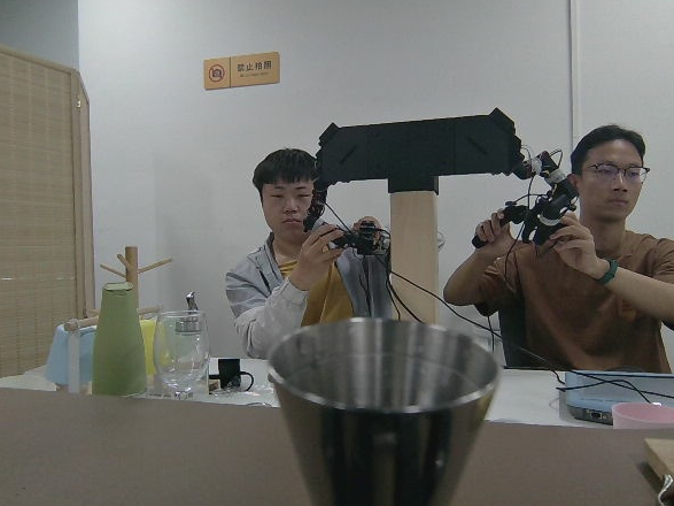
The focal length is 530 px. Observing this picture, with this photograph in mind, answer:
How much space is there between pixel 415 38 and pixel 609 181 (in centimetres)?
130.4

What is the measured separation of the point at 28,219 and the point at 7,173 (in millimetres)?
159

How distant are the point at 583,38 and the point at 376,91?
0.886 meters

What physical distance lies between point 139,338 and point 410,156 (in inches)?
26.48

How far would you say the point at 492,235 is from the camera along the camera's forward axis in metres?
1.280

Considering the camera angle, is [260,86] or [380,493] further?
[260,86]

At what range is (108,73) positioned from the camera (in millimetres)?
2769

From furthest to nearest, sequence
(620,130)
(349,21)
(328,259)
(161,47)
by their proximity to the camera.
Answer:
(161,47)
(349,21)
(620,130)
(328,259)

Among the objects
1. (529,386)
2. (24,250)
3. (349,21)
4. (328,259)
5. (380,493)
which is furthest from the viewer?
(349,21)

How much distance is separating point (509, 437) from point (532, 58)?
84.88 inches

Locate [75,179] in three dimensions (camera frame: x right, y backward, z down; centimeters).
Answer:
(-94.0, -190.5, -26.2)

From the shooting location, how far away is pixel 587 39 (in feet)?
7.322

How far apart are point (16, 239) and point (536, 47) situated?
2.127 m

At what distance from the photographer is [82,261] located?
1933 mm

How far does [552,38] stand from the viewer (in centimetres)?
226.0

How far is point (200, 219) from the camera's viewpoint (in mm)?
2647

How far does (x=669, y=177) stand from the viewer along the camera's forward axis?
85.39 inches

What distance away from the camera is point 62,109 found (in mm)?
1857

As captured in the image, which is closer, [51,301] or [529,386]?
[529,386]

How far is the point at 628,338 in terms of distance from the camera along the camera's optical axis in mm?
1367

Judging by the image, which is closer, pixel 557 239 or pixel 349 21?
pixel 557 239

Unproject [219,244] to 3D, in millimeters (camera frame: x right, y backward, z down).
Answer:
(-577, -2624, -42)

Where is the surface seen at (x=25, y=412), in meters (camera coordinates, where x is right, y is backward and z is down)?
(-0.346, -0.586, 0.177)
